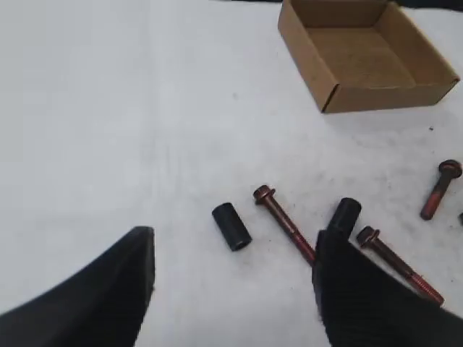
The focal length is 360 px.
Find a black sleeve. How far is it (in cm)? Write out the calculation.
Location: (231, 226)
Edge pixels: (219, 205), (243, 247)
Size in pixels = √((243 − 219)² + (247 − 205)²) = 48 px
True size ≈ 3.7 cm
Depth = focal length × true size / size in pixels = 360 × 3.7 / 48 = 27.8 cm
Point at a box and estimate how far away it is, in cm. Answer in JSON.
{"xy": [365, 54], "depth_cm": 45.5}
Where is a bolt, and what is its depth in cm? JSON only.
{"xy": [283, 223], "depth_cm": 28.2}
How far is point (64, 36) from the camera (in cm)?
38.1
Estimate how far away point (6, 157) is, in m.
0.283
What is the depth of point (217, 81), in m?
0.380
